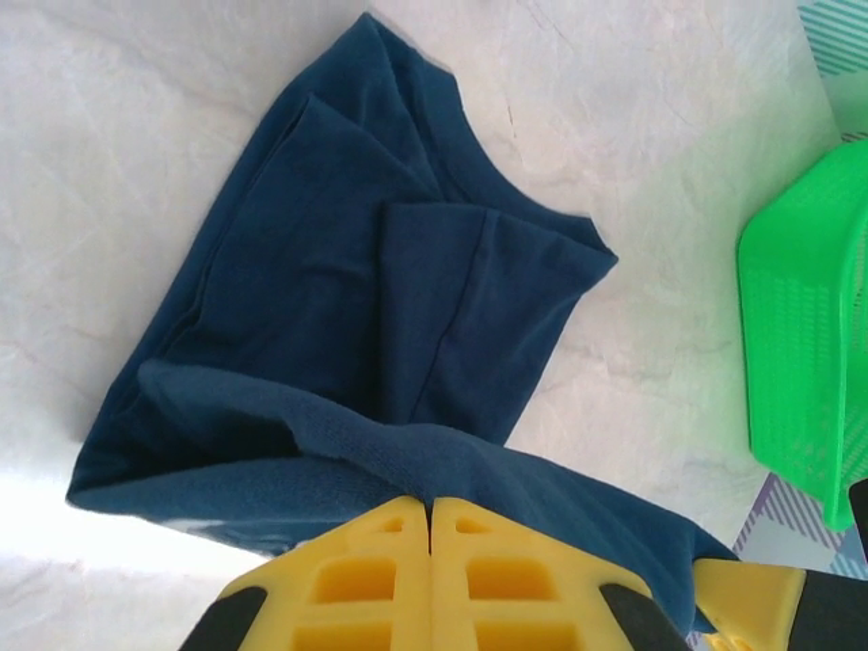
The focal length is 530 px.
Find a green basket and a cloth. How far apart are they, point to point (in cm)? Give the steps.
Green basket: pixel (803, 267), depth ≈ 40.9 cm
Cloth: pixel (342, 353), depth ≈ 27.3 cm
Gap across the image ≈ 34.1 cm
Depth gap = 40.9 - 27.3 = 13.6 cm
Distance = √(gap across the image² + depth gap²) = √(34.1² + 13.6²) = 36.7 cm
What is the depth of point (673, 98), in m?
0.373
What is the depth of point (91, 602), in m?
0.236
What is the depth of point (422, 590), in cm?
6.3
